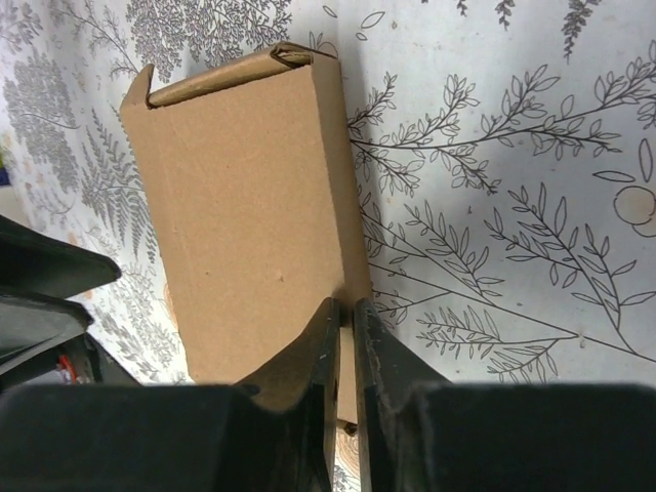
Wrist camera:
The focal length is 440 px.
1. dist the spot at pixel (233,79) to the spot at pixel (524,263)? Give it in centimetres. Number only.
10.9
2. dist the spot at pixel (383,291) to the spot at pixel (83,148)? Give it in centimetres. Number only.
26.2
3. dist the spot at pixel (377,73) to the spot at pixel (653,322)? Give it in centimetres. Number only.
10.5
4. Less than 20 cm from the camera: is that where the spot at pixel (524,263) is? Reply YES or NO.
YES
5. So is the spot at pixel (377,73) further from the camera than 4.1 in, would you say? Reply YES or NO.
YES
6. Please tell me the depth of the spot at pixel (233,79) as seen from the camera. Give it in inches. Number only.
5.9
